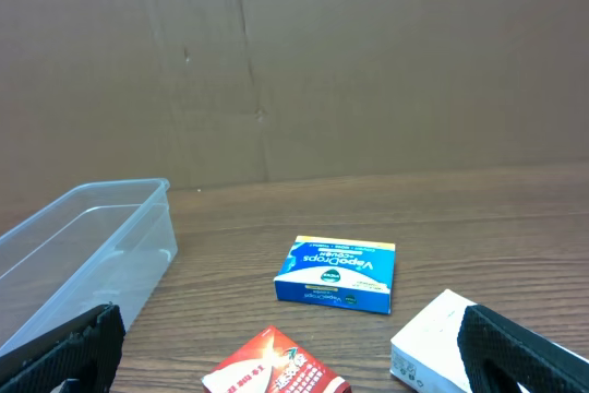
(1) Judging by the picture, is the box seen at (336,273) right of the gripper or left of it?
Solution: Right
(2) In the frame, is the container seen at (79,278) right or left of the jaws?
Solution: Left
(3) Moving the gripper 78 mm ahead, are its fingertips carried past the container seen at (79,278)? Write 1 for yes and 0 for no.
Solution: 0
